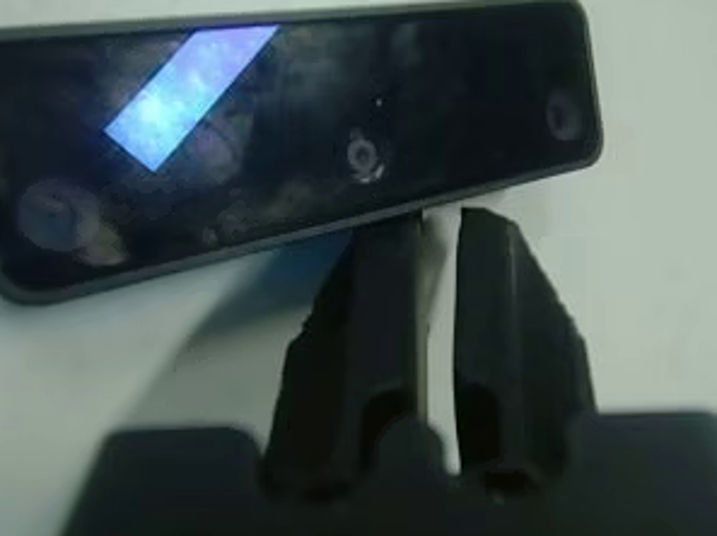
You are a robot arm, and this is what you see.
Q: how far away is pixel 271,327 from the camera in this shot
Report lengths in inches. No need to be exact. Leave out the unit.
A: 4
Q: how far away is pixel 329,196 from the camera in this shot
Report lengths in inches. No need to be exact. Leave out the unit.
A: 4
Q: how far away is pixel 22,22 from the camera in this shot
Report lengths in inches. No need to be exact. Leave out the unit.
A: 4
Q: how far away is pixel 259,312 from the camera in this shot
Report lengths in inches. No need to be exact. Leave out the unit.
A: 4
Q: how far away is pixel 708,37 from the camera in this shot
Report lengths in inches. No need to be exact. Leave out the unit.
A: 6
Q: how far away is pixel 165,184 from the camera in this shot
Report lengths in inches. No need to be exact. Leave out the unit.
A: 3
